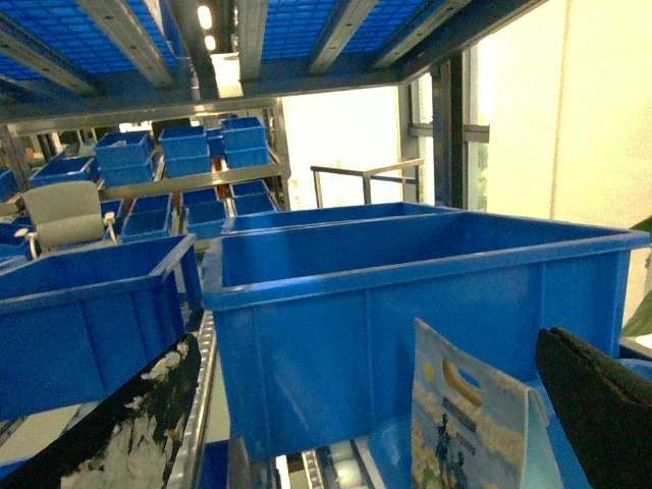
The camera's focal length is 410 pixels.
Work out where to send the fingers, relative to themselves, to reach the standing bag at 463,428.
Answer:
2.9 in right, 6.4 in down and 3.7 in forward.
